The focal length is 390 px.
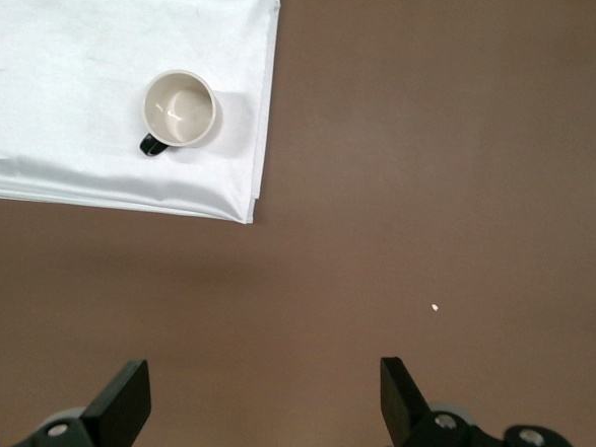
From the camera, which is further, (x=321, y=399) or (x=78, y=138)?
(x=321, y=399)

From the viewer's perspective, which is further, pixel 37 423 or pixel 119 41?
pixel 37 423

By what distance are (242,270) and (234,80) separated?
0.28 m

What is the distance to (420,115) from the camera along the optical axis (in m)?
0.58

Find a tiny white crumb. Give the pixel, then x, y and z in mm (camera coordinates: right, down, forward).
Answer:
[435, 307], at (214, 132, 617)

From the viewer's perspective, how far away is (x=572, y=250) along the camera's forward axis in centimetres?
61.1

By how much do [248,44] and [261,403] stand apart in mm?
553

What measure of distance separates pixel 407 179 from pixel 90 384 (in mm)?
592

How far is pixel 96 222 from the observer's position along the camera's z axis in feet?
1.93

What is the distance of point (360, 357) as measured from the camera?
623 millimetres

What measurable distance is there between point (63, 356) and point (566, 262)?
2.633ft

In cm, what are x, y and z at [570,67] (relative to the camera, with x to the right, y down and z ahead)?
(40.0, -23.0, 57.7)

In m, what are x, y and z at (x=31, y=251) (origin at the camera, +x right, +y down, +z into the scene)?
(-0.407, 0.044, 0.589)

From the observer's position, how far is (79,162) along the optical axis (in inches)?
22.54

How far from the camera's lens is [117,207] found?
579 millimetres

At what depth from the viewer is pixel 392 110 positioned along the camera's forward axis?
579mm

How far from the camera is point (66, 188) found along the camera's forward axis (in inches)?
22.59
